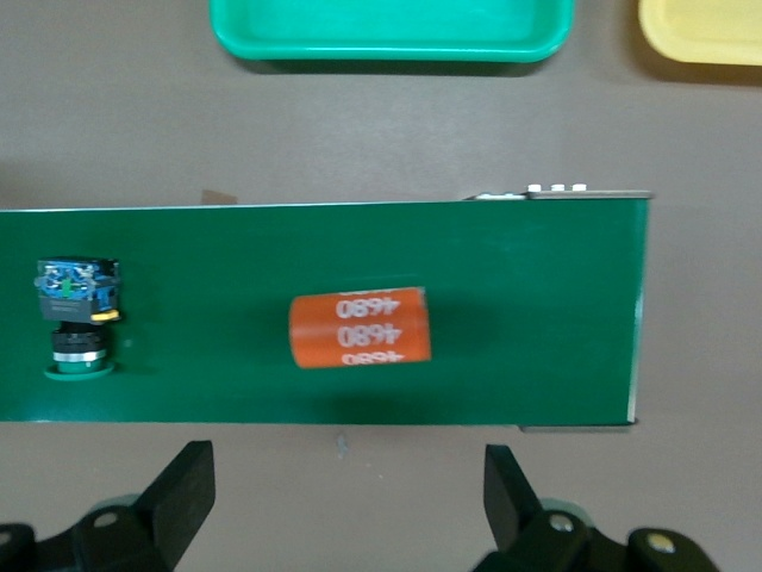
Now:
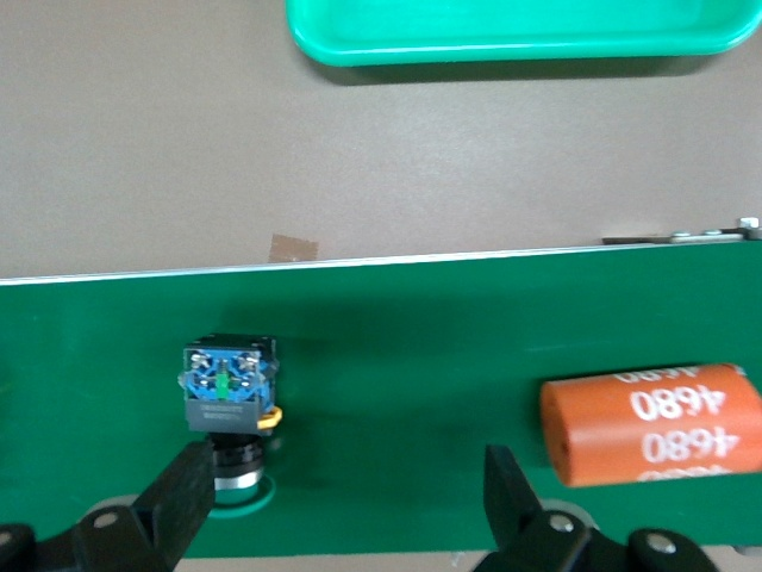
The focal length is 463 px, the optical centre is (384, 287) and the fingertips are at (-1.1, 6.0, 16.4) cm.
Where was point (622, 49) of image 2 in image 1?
[461, 56]
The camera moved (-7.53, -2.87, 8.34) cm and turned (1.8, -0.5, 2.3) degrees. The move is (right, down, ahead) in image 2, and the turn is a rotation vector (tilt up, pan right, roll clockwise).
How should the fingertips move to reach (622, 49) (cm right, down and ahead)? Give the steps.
Same point in image 1: (461, 56)
Lens distortion: small
With the camera's turn undone = (461, 56) rotated by (-1.8, 0.5, -2.3) degrees = (455, 71)
Parallax in x = 455 - 622 = -167 px
Pixels from centre = 455 - 384 = 71 px
Depth = (focal length · move right - pixels from centre · move ahead) / parallax = (463 · (-7.53) - 71 · 8.34) / (-167) = (-3486.39 - 592.14) / (-167) = -4078.53 / (-167) = 24.4 cm
Right of the camera ≈ 12.7 cm
Down from the camera ≈ -12.7 cm
From the fingertips = (right, down, depth) - fingertips = (12.7, -12.7, 24.4) - (-1.1, 6.0, 16.4) = (13.8, -18.7, 8.0) cm
Between the fingers? no
